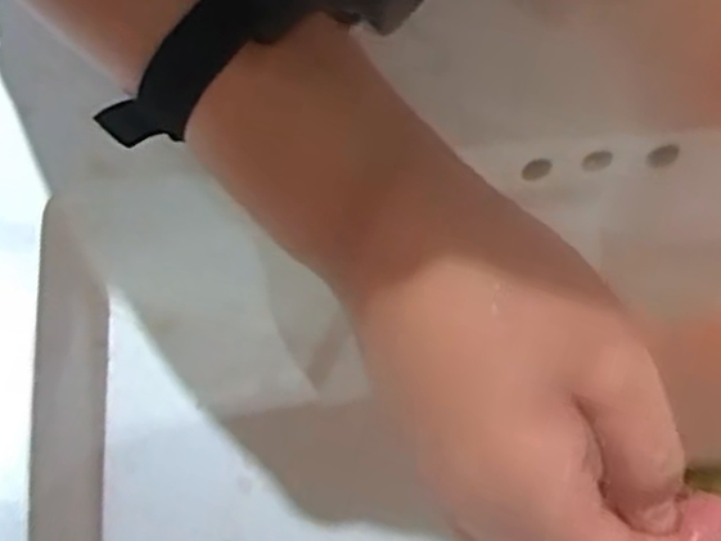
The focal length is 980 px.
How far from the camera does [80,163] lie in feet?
1.410

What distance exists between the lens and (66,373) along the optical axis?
428mm

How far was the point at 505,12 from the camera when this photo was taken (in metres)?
0.478

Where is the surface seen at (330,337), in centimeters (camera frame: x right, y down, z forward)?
(-1.9, 3.4, 53.5)

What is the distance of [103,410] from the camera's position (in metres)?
0.462

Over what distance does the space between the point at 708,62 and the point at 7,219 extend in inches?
13.53

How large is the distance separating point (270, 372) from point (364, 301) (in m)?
0.200

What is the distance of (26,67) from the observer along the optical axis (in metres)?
0.438

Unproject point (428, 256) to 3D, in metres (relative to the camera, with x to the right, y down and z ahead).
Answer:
(0.019, -0.006, 0.310)

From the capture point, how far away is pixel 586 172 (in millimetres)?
488

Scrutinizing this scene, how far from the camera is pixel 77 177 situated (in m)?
0.429

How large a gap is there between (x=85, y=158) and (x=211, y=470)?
164mm

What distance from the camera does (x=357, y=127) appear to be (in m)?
0.307

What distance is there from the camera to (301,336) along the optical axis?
529mm

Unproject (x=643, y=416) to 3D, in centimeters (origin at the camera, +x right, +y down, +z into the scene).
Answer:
(7.7, 3.9, 30.2)

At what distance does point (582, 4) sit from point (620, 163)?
0.081 meters
